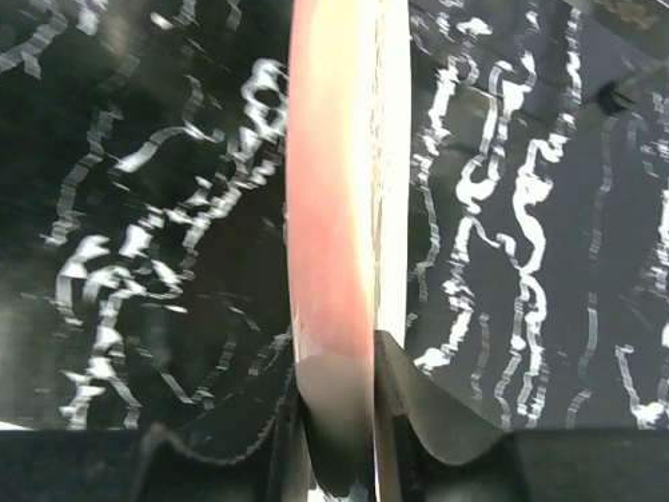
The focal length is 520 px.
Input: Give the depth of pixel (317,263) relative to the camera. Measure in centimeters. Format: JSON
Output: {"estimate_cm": 8}
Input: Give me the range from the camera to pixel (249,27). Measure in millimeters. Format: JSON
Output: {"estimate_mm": 279}
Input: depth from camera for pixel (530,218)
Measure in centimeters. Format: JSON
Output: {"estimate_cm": 32}
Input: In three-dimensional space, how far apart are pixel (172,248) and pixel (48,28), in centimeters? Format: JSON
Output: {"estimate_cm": 11}
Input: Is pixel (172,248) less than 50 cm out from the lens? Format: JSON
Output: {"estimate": true}
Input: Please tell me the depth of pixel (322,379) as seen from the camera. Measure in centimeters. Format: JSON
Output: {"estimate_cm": 9}
